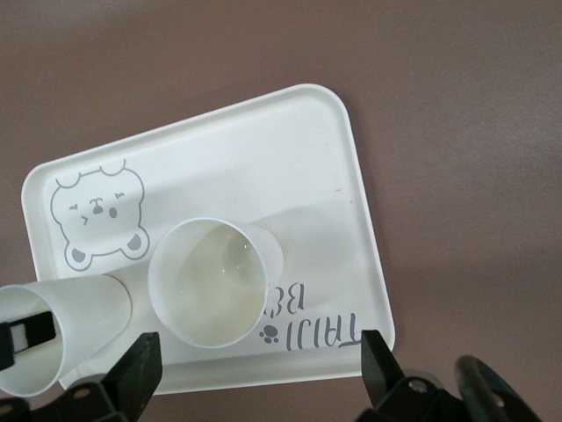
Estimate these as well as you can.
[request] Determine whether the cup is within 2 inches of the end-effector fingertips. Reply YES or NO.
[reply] NO
